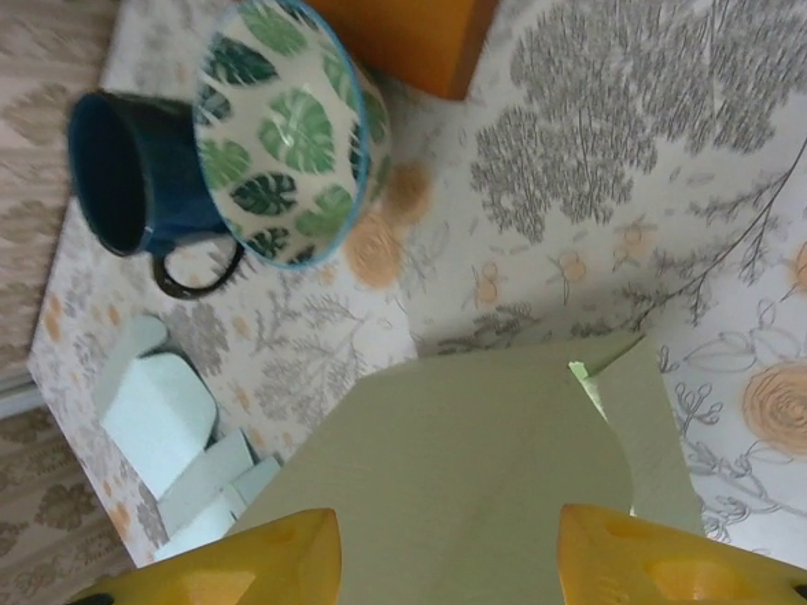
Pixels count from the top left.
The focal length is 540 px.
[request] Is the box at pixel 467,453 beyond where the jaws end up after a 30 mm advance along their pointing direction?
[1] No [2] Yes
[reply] [2]
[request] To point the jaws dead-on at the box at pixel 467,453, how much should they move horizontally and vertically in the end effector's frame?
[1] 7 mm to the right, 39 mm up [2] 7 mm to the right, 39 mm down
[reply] [2]
